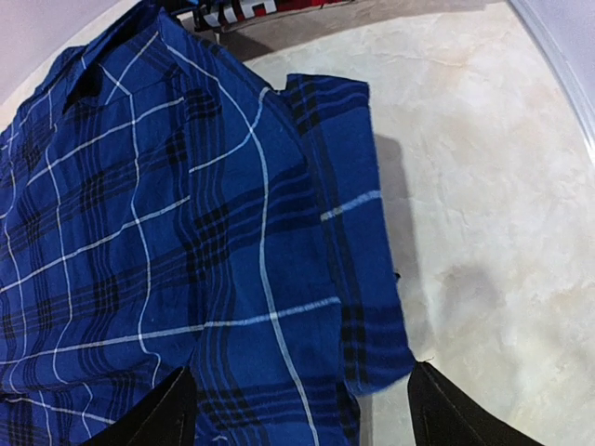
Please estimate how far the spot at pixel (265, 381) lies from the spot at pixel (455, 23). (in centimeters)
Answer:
30.9 centimetres
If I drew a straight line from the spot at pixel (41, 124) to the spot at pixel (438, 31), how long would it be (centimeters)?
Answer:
48.6 centimetres
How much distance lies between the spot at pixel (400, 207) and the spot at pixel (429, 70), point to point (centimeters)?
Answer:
11.4 centimetres
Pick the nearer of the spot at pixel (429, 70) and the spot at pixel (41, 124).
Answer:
the spot at pixel (429, 70)
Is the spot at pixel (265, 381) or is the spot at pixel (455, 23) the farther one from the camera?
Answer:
the spot at pixel (455, 23)
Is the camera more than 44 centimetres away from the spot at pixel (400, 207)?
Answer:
nope
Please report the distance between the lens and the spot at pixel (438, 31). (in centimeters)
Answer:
21.6 centimetres
